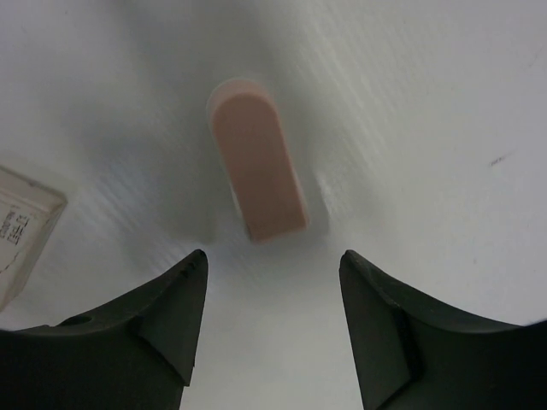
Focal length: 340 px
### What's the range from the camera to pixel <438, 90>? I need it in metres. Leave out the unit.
0.146

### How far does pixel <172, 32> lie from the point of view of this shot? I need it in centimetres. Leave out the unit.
12.4

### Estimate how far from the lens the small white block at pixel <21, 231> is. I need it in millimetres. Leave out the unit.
128

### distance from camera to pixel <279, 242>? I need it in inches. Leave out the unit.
6.4

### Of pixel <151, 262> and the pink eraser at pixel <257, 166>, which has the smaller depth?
pink eraser at pixel <257, 166>

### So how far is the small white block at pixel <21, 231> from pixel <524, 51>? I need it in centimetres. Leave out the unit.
22.1

